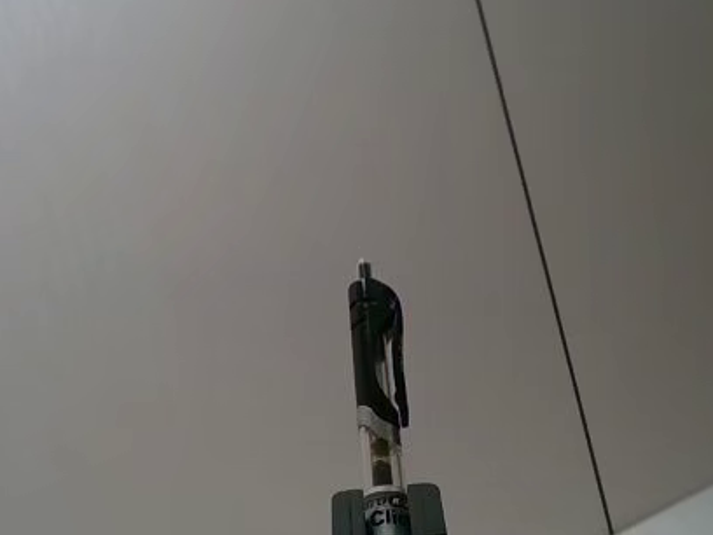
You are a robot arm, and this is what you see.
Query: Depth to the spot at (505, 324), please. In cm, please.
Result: 57.2 cm
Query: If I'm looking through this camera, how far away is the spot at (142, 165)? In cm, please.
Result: 46.8 cm
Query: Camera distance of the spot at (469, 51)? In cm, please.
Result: 57.8 cm
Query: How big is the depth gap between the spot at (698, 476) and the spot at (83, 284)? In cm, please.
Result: 19.3 cm
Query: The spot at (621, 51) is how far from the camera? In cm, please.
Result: 63.8 cm
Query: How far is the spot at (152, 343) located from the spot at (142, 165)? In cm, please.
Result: 12.1 cm
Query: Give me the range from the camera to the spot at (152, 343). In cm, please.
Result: 46.2 cm
